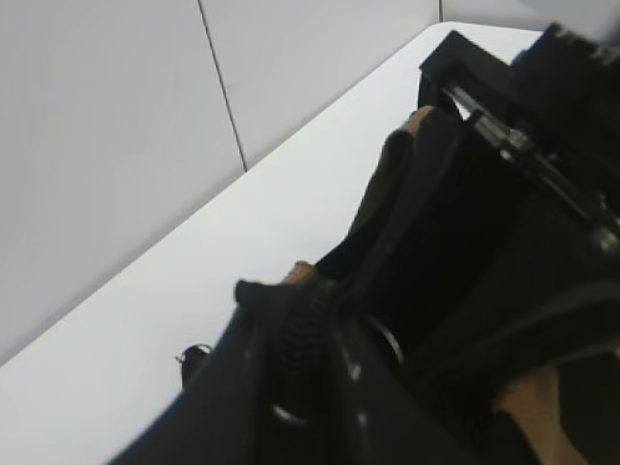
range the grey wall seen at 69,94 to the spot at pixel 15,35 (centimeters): 5.6
